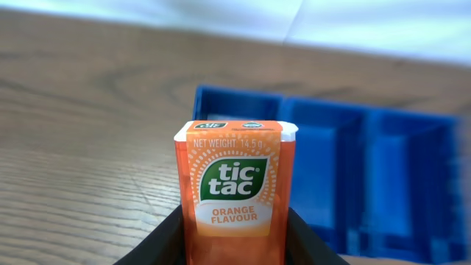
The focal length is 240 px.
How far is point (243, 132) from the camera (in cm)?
7.1
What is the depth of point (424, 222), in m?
0.283
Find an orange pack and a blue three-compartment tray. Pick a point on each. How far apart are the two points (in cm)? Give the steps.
Orange pack: pixel (236, 153), depth ≈ 7.2 cm
Blue three-compartment tray: pixel (352, 198), depth ≈ 28.9 cm
Difference in the image plane ≈ 16.3 cm
Depth difference = 28.9 - 7.2 = 21.7 cm
Distance = sqrt(difference in the image plane^2 + depth difference^2) = sqrt(16.3^2 + 21.7^2) = 27.1 cm
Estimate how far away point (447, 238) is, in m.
0.258
